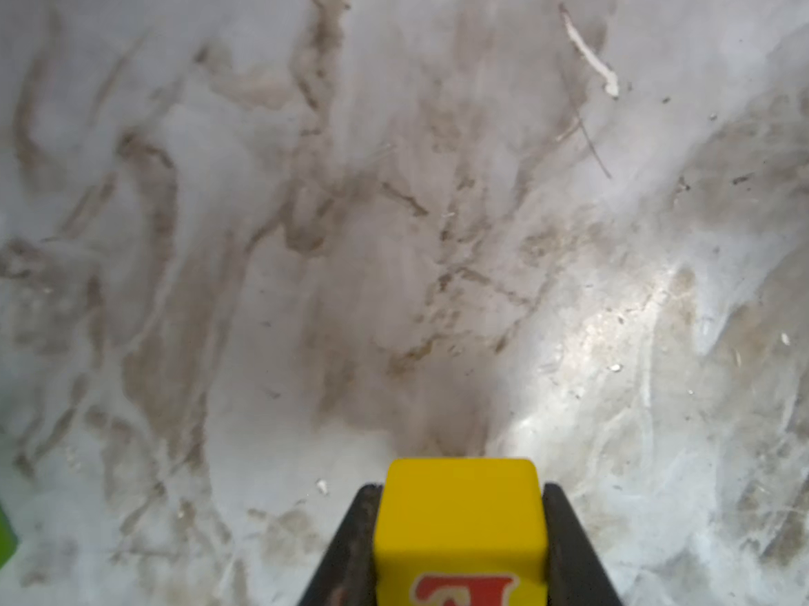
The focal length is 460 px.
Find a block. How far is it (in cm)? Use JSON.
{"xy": [458, 532], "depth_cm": 7.7}
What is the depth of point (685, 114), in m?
0.095
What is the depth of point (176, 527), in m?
0.116
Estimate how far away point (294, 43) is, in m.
0.088
